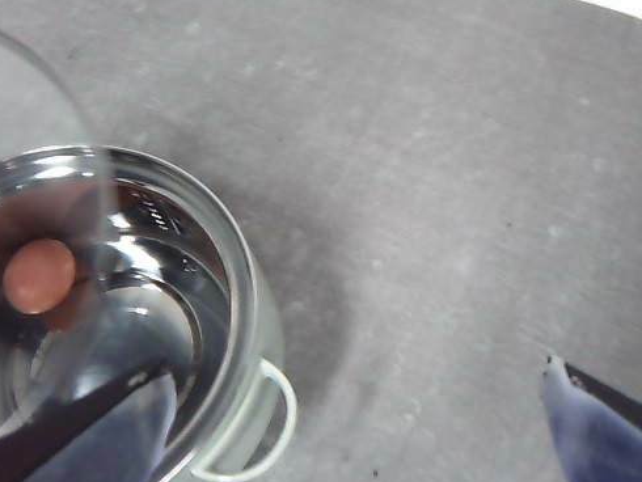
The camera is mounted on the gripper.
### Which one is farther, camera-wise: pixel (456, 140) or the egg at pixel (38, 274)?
pixel (456, 140)

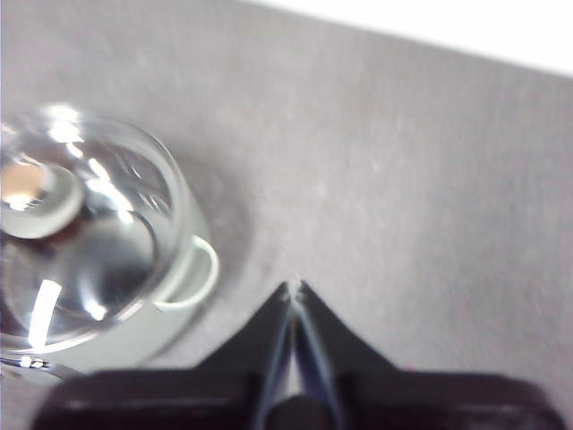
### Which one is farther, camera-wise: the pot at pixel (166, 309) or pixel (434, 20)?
pixel (434, 20)

